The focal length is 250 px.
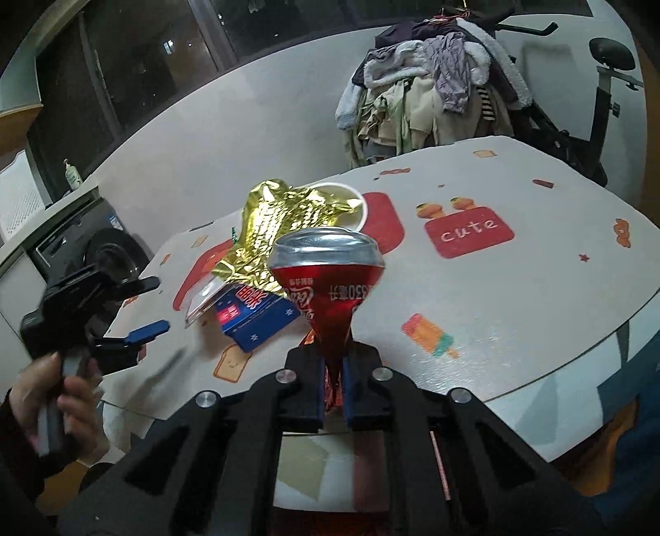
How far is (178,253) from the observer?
0.54m

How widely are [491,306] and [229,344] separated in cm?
25.7

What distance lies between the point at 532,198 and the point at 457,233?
0.14m

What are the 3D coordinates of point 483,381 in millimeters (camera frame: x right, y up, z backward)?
(102, -78, -134)

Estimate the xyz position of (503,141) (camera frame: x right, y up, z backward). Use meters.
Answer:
(0.381, 0.270, -0.415)

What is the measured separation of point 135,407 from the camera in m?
0.21

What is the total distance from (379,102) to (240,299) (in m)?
0.77

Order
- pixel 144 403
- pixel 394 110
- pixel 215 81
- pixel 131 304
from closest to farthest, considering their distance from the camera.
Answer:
pixel 144 403
pixel 131 304
pixel 394 110
pixel 215 81

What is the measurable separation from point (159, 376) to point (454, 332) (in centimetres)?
32.9

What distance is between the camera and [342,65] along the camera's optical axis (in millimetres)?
926

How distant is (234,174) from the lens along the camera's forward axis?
111.0 cm

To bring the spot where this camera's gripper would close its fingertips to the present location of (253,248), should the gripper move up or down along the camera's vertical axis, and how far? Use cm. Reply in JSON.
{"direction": "up", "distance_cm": 5.1}

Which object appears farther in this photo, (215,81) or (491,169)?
(215,81)

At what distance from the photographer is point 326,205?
0.858 ft

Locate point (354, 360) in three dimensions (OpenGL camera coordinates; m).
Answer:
(0.008, -0.034, -0.085)

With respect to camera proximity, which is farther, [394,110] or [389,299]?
[394,110]

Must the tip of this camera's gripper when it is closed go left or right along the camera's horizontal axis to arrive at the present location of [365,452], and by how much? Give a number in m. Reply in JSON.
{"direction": "right", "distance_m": 0.021}

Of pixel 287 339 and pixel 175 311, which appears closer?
pixel 287 339

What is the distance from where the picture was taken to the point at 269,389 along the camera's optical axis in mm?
71

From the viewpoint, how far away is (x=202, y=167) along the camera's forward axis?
1047 millimetres

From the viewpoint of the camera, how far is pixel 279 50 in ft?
2.78

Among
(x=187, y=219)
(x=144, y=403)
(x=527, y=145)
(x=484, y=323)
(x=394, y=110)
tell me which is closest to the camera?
(x=484, y=323)

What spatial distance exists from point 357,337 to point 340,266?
12.9 cm

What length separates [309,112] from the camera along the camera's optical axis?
1032 mm

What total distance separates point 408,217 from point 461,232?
80mm

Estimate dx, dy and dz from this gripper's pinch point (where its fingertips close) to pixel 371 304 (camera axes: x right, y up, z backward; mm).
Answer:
(36, 0, -97)

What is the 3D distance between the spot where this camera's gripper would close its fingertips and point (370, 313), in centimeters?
9.5
